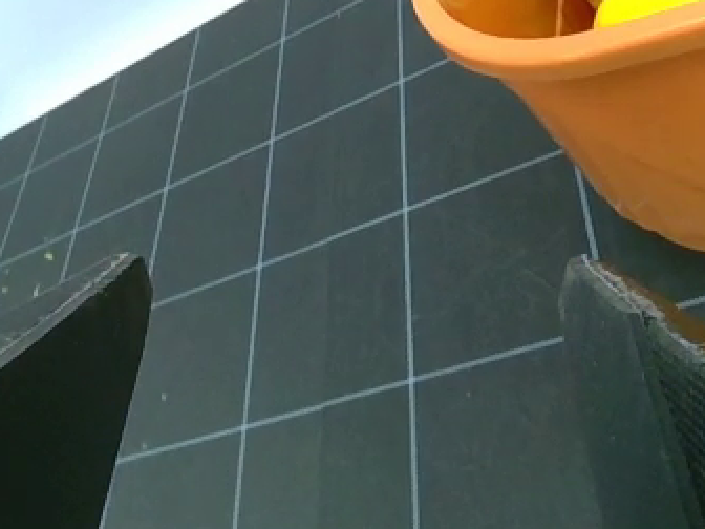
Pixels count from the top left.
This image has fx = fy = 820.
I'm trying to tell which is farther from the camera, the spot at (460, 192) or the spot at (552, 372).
I'd go with the spot at (460, 192).
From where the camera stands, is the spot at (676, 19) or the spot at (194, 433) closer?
I'd say the spot at (676, 19).
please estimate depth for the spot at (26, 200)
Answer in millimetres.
Looks like 766 millimetres.
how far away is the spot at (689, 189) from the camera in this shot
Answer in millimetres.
Its depth is about 299 millimetres.
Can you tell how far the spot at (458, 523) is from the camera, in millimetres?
372 millimetres, roughly.
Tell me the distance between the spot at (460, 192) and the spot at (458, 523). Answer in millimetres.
Straight line: 180 millimetres.
